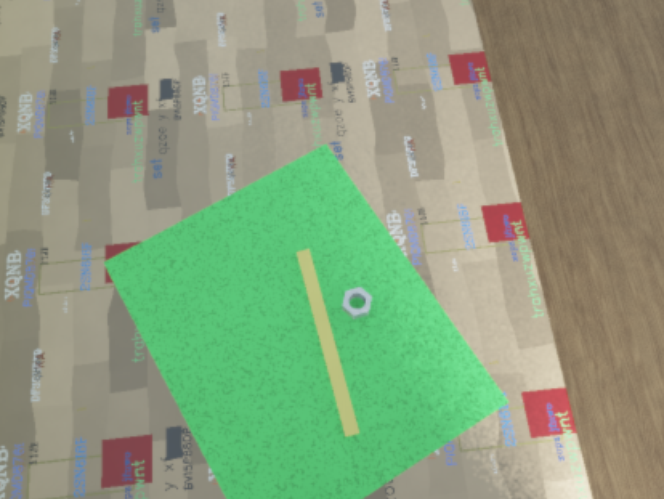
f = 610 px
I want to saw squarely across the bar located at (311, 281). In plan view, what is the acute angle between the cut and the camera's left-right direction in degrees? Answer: About 14°.
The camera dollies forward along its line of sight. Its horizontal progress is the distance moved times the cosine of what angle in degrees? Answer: About 67°.
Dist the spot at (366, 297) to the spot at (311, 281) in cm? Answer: About 8.6 centimeters.
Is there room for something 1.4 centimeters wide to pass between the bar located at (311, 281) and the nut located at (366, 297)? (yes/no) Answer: Yes.
